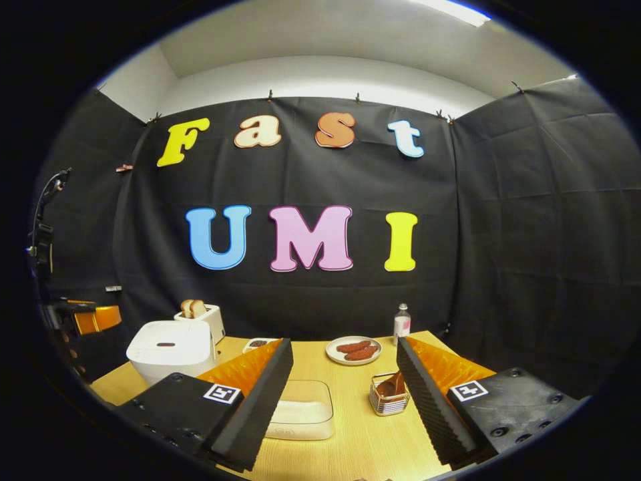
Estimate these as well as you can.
[INFO] point <292, 276> distance from lens: 0.896 m
[INFO] point <424, 250> observed depth: 0.954 m
[INFO] point <489, 152> camera depth: 0.792 m
[INFO] viewer distance to point <328, 242>: 0.917 m
[INFO] depth to point <272, 201>: 0.908 m
[INFO] sensor-to-point <227, 205> distance: 0.878 m
